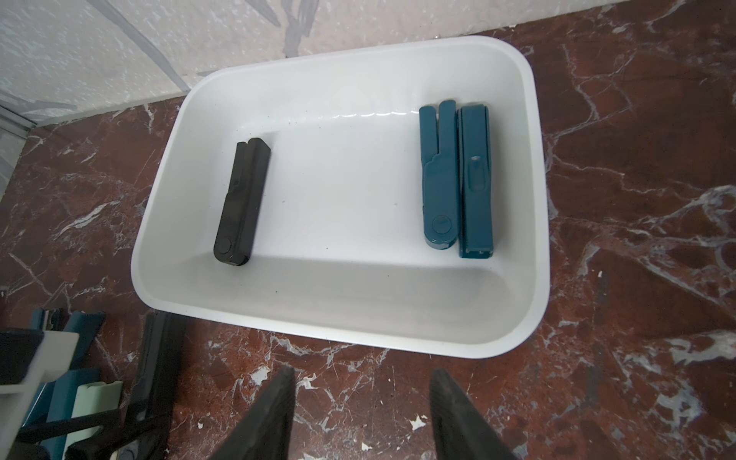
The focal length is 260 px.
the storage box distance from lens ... 182 millimetres
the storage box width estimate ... 251 millimetres
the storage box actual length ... 357 millimetres
